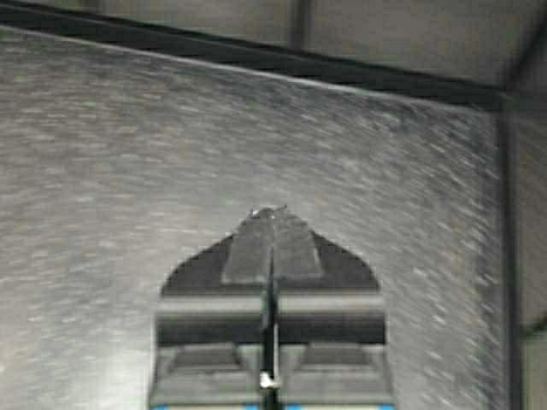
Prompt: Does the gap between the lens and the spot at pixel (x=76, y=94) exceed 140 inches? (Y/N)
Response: N

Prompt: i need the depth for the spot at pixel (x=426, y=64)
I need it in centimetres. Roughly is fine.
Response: approx. 142 centimetres

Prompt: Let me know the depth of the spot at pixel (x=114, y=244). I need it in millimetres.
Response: approx. 1180 millimetres

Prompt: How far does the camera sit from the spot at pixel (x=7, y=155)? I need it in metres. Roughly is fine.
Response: approx. 1.29 metres

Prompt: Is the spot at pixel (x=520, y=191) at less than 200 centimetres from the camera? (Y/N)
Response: Y

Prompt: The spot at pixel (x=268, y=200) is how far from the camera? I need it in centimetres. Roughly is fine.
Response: approx. 126 centimetres

